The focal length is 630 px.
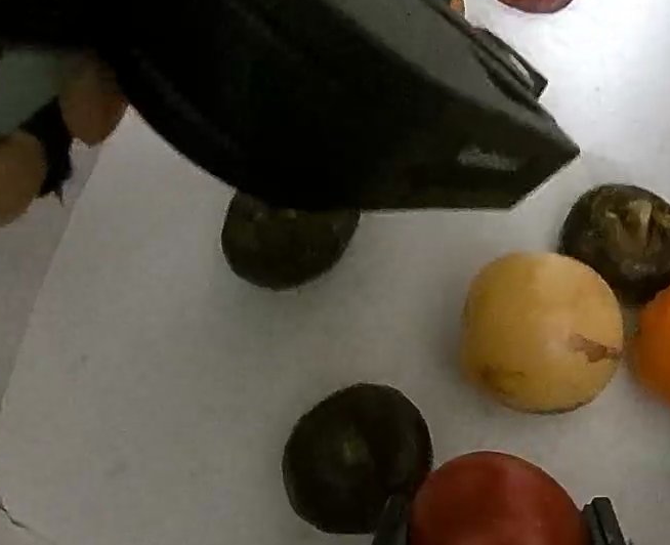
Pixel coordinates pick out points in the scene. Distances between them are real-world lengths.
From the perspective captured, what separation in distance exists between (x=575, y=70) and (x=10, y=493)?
0.249m

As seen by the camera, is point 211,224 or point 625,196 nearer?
point 625,196

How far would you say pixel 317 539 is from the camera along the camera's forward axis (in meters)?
0.169

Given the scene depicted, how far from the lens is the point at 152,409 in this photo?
0.191 metres

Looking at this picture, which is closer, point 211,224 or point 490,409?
point 490,409

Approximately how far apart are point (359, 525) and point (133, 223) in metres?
0.129

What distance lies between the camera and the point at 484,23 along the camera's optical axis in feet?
0.738

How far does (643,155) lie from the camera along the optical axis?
197 millimetres

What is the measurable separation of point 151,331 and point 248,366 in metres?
0.037

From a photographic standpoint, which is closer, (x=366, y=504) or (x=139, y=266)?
(x=366, y=504)

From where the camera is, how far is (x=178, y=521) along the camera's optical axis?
17.8cm

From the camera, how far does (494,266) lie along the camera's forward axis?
162mm

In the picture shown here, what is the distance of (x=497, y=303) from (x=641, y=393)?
0.193 feet

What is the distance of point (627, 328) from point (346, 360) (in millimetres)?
84

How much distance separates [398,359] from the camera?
0.184 metres

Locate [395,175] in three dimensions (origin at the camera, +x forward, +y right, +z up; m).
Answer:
(0.070, 0.007, 0.011)

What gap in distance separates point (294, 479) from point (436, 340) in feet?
0.197

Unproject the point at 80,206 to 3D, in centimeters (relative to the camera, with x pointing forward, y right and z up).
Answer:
(22.2, -9.6, 2.6)

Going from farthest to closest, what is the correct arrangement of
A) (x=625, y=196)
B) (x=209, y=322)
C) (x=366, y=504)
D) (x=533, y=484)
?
1. (x=209, y=322)
2. (x=625, y=196)
3. (x=366, y=504)
4. (x=533, y=484)

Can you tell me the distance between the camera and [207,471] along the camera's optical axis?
0.181 m

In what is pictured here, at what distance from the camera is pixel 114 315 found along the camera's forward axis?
20.4cm

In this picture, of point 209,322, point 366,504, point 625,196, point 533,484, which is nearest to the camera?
point 533,484

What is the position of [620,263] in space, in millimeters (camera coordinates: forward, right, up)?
(166, 80, 4)
